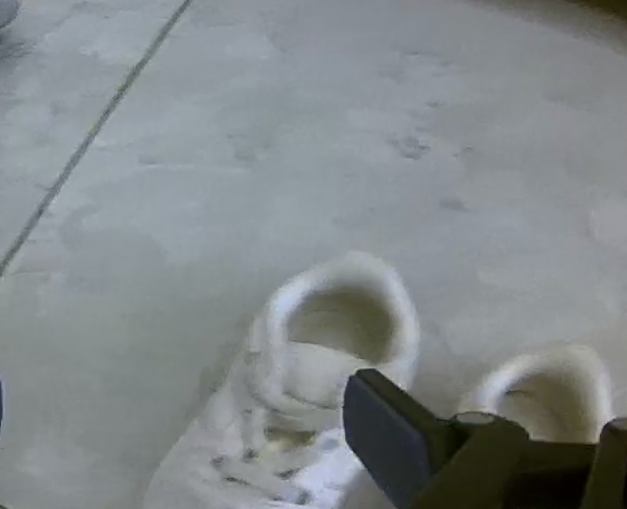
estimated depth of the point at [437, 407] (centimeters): 28.9
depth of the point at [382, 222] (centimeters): 34.3
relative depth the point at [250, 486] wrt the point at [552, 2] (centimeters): -28.4
